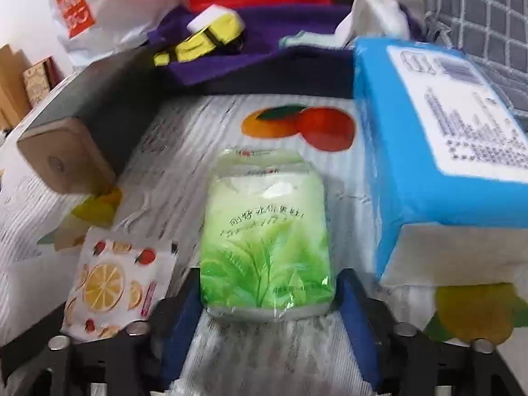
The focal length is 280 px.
Prompt: An instruction says 'move ___ from the fruit-print sachet @ column 116, row 285 to reach the green tissue pack' in the camera's view. Which word would make it wrong, left or right?
1: right
2: left
Response: 2

Prompt: With a barrier placed midway between the blue tissue brick @ column 448, row 175 and the green tissue pack, which side of it in the image, left or right, would the arm reach to grab the blue tissue brick @ column 448, row 175?
1: right
2: left
Response: 1

Prompt: Going left to right through the image, is the fruit-print sachet @ column 116, row 285 the first of the fruit-print sachet @ column 116, row 285 and the blue tissue brick @ column 448, row 175 you would count?
1: yes
2: no
Response: 1

